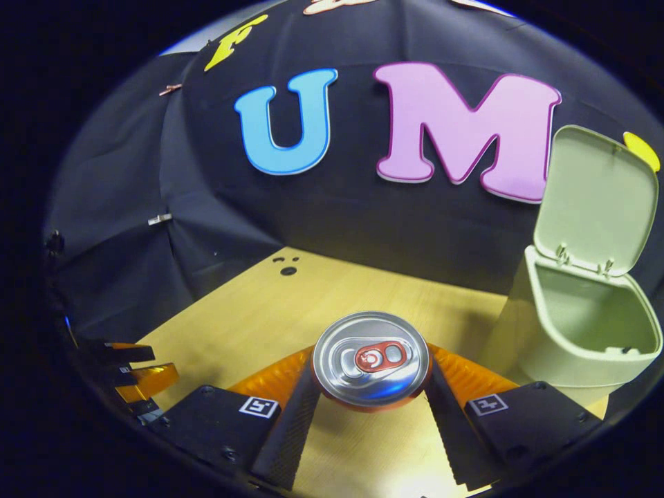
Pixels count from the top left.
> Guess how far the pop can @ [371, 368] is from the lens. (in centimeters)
8.8
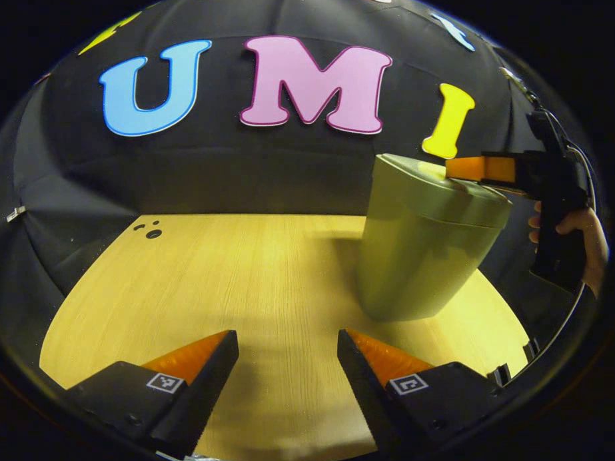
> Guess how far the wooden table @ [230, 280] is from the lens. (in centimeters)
41.7
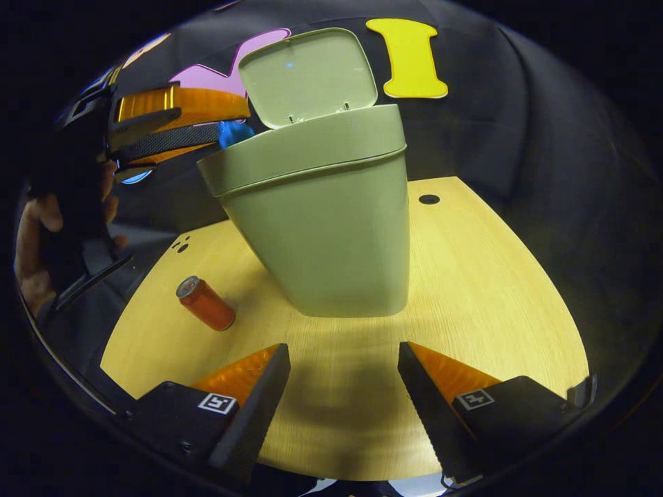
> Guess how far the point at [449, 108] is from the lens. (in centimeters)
38.2
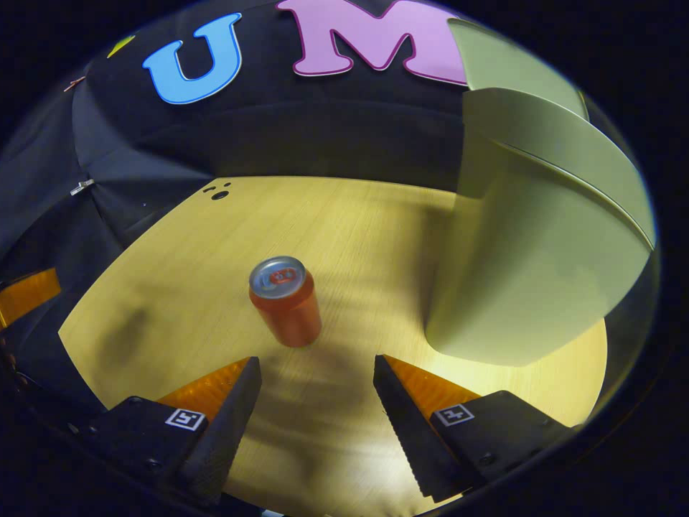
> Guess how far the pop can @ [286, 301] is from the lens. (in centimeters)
18.8
